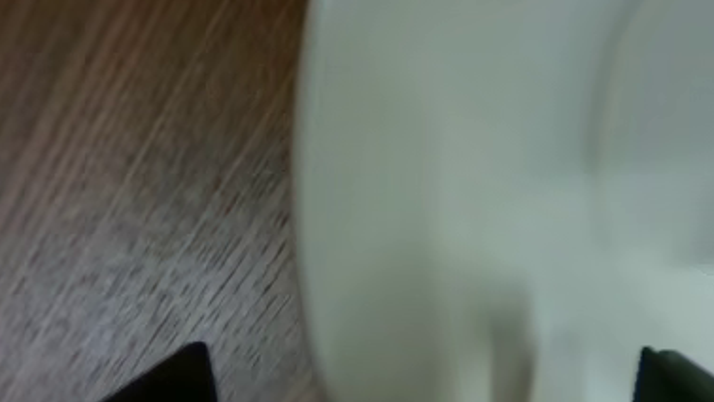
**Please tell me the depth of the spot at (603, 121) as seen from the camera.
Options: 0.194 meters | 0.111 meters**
0.111 meters

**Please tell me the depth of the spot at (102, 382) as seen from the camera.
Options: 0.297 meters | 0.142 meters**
0.142 meters

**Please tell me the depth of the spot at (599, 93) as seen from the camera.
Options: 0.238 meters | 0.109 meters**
0.109 meters

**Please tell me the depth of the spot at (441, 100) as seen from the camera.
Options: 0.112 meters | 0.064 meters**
0.112 meters

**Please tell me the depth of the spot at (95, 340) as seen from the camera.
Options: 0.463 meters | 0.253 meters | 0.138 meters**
0.138 meters

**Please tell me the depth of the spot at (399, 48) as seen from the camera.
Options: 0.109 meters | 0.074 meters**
0.109 meters

